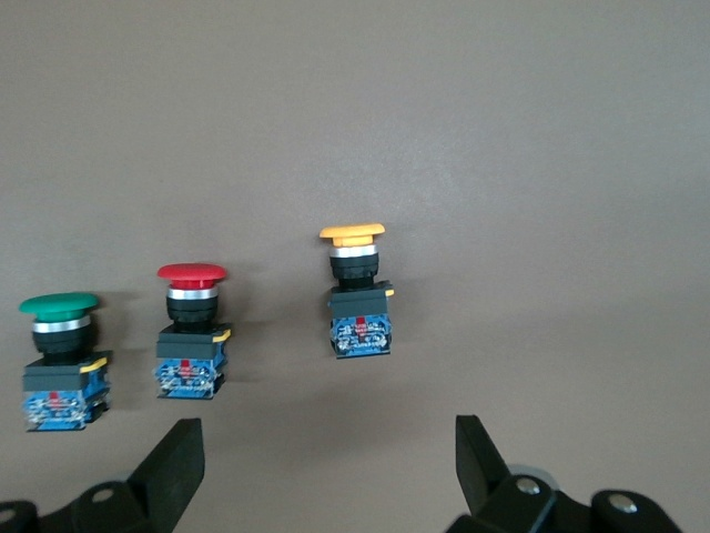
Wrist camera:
1. What's the depth to the yellow button? Round it. Reply in plain English.
Looks like 0.25 meters.
2. How far away from the viewer does the spot at (x=387, y=82) sit? Round it. Reply in plain English.
Roughly 0.27 meters from the viewpoint.
